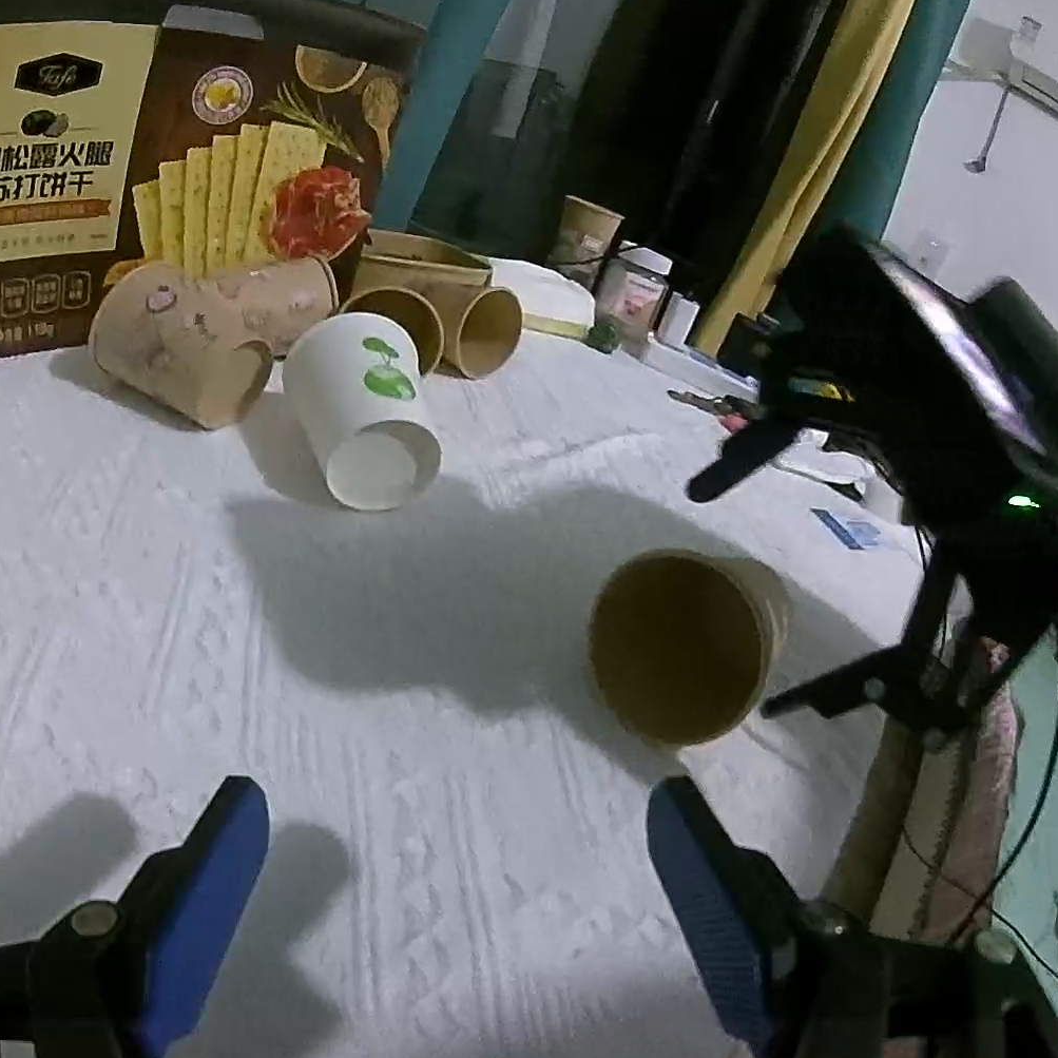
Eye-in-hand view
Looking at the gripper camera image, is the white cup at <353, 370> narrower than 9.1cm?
Yes.
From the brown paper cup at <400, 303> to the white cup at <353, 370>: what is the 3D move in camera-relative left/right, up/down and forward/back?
Left 1.1cm, then down 8.8cm, then back 10.0cm.
